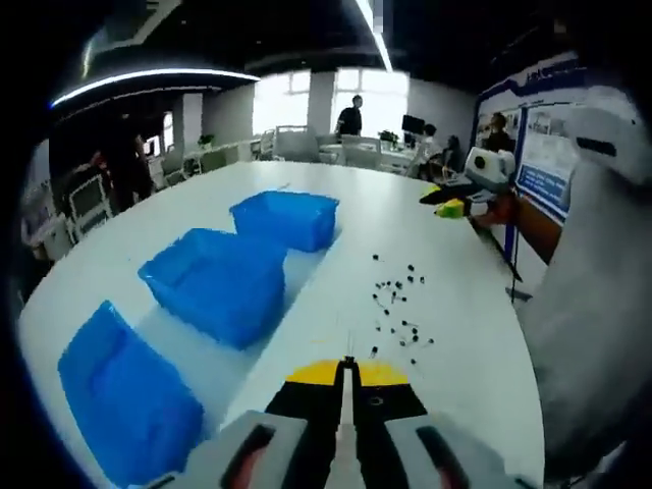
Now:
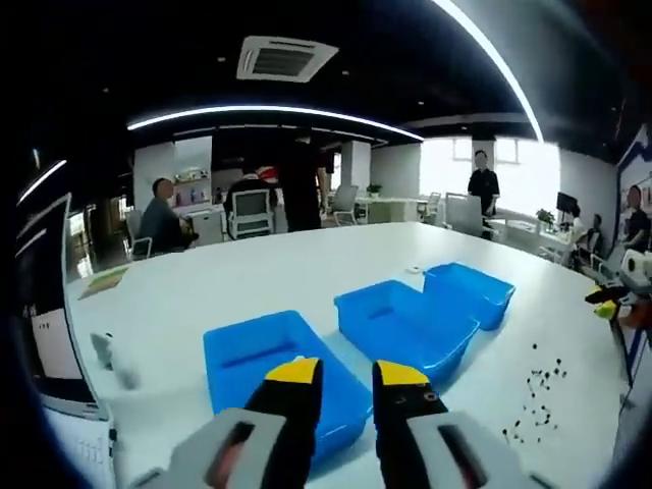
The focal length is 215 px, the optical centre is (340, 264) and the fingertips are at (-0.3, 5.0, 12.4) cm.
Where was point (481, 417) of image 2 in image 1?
[315, 354]
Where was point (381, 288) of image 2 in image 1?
[185, 242]
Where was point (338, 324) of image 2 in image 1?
[155, 298]
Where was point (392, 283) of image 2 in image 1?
[195, 232]
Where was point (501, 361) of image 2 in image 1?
[334, 281]
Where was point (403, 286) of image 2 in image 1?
[209, 232]
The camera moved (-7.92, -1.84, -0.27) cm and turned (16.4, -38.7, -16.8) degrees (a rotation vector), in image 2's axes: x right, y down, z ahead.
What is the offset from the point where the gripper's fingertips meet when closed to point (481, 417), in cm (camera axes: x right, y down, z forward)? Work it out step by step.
Same point in image 1: (315, 354)
Lens distortion: too large to triangulate
Depth: about 14.5 cm
Right of the camera: about 14.8 cm
Down from the camera: about 16.1 cm
From the fingertips = (right, down, depth) - fingertips = (14.8, 16.1, 14.5) - (-0.3, 5.0, 12.4) = (15.1, 11.1, 2.1) cm
Would the fingertips close on that exact spot? no
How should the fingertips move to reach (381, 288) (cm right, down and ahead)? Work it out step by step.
Same point in image 1: (185, 242)
Lens distortion: too large to triangulate
Depth: about 33.7 cm
Right of the camera: about 6.5 cm
Down from the camera: about 3.9 cm
From the fingertips = (right, down, depth) - fingertips = (6.5, 3.9, 33.7) - (-0.3, 5.0, 12.4) = (6.8, -1.1, 21.3) cm
Would the fingertips close on that exact spot? no
